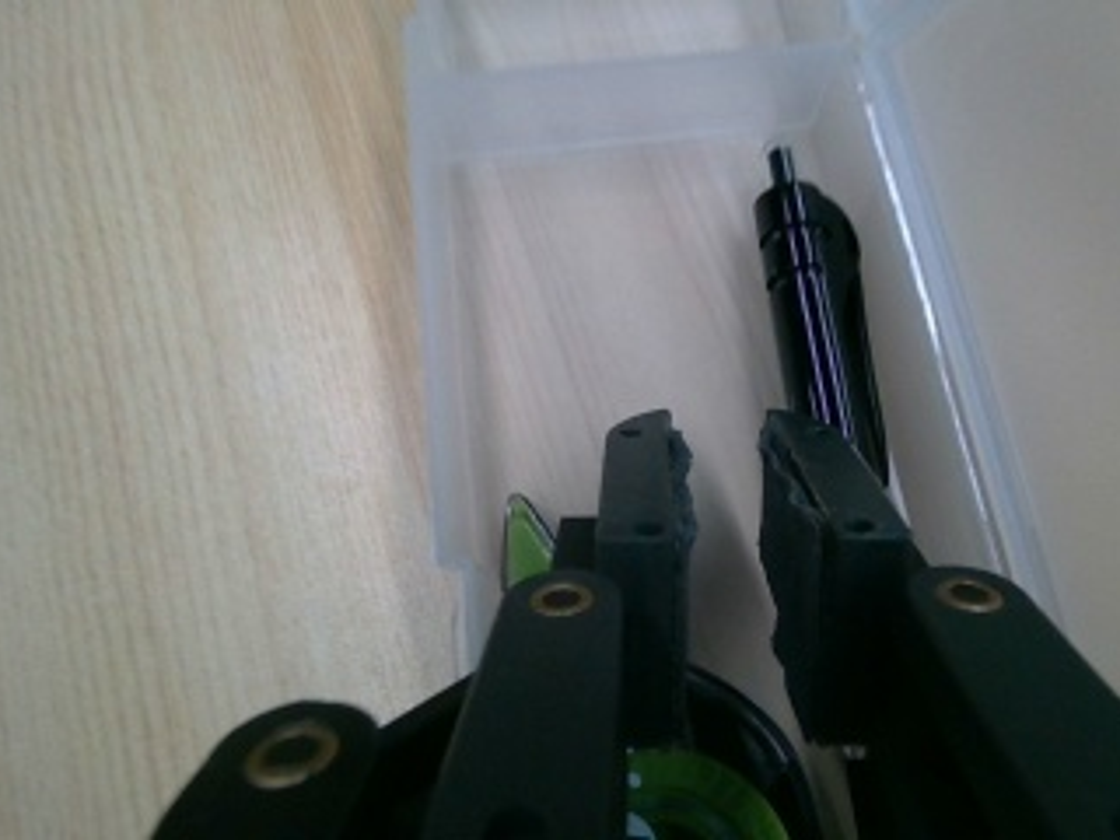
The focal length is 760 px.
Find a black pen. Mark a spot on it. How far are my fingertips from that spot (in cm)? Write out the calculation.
Where the fingertips would meet: at (713, 464), depth ≈ 11.2 cm
Black pen: at (806, 236), depth ≈ 11.6 cm
Ahead = object depth − fingertip depth = 11.6 − 11.2 = 0.4 cm
Right of the fingertips ≈ 1.5 cm
Down from the fingertips ≈ -3.5 cm
Distance = √(ahead² + right² + down²) = √(0.4² + 1.5² + (-3.5)²) = 3.8 cm
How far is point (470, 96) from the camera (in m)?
0.139
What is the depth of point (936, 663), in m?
0.063
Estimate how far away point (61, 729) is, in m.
0.104
